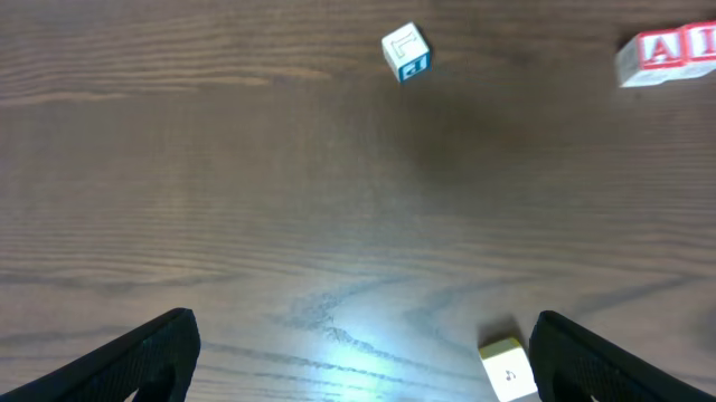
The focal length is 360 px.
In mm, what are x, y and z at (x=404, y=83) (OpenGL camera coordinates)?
(39, 106, -325)

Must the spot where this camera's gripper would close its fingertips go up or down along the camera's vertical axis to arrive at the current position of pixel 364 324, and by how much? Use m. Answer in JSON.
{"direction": "down", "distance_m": 0.071}

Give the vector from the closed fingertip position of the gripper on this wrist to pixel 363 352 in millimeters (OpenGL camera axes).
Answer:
(3, -94, -210)

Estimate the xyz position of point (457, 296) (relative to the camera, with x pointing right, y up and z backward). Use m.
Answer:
(0.079, -0.078, -0.298)

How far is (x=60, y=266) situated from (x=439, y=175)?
0.385m

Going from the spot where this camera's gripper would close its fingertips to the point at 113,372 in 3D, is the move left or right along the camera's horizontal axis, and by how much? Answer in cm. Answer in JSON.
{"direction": "left", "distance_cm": 4.4}

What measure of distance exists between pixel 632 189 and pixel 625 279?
7.1 centimetres

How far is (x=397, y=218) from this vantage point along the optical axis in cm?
31.3

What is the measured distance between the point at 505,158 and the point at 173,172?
0.308 m

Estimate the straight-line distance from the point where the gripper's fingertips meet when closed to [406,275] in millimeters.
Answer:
217

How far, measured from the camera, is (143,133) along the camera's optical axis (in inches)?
14.40

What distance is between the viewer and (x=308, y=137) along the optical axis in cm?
33.5

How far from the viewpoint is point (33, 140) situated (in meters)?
0.389

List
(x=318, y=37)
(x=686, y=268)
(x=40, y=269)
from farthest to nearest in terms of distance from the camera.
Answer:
(x=40, y=269)
(x=318, y=37)
(x=686, y=268)

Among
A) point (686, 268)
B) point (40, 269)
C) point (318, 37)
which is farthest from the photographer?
point (40, 269)

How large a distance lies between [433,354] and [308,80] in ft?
0.874

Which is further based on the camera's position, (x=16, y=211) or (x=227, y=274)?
(x=16, y=211)

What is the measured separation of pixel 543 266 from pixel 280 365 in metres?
0.236

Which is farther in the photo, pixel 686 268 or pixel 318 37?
pixel 318 37

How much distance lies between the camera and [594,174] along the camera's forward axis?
290mm

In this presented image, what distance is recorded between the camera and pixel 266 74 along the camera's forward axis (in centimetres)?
35.0

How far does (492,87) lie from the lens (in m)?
0.312

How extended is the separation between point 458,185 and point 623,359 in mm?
246

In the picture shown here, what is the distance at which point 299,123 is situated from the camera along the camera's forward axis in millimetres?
339

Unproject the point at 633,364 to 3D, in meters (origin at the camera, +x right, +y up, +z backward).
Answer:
(0.050, -0.030, -0.065)

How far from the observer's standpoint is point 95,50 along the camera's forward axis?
0.389 m

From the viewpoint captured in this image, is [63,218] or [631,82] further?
[63,218]
